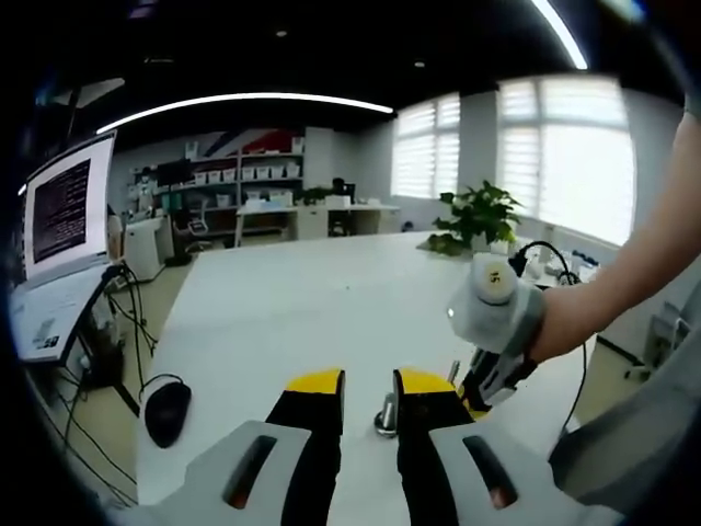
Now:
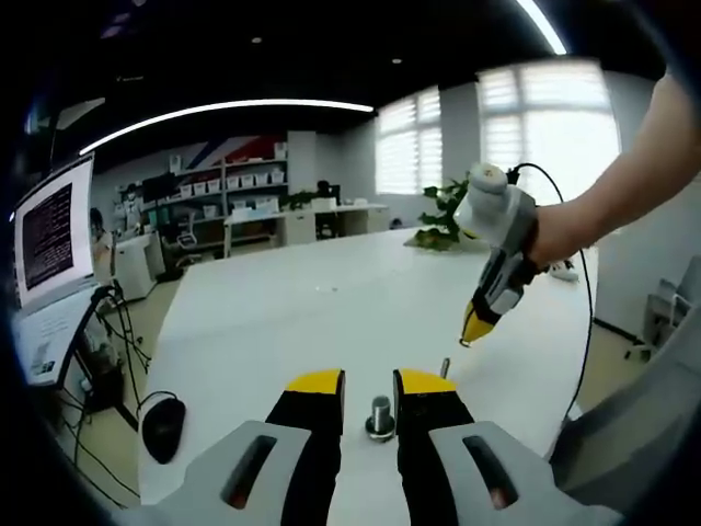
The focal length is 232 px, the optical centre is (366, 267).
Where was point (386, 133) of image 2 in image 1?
[404, 135]
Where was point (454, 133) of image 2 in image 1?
[471, 140]
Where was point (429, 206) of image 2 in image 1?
[444, 211]
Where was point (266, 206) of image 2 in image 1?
[280, 199]
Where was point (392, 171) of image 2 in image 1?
[408, 174]
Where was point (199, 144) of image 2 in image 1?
[217, 133]
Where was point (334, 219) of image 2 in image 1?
[347, 217]
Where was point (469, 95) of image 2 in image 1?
[489, 104]
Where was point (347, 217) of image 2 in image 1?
[360, 216]
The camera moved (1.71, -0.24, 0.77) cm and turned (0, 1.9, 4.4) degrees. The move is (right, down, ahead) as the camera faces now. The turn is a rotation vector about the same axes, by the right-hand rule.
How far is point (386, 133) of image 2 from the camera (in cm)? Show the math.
Same point in image 1: (404, 135)
Lens distortion: too large to triangulate
Depth ≈ 411.4 cm
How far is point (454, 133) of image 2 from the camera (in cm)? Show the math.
Same point in image 1: (471, 140)
Lens distortion: too large to triangulate
Depth ≈ 262.7 cm
